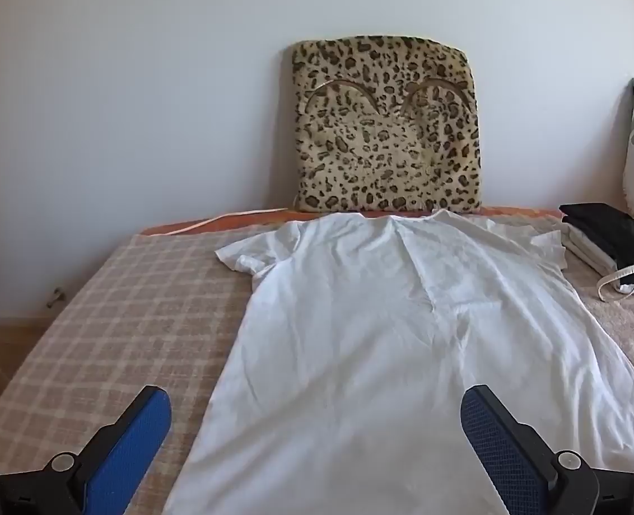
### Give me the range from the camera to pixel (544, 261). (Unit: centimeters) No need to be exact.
41 cm.

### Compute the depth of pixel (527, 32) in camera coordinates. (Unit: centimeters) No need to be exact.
56 cm.

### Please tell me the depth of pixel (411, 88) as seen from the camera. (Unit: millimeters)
595 mm.

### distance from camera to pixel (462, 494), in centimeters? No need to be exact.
17 cm.

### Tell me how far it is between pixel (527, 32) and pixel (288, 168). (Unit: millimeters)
663 mm.

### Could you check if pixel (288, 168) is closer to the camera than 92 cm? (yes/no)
Yes.

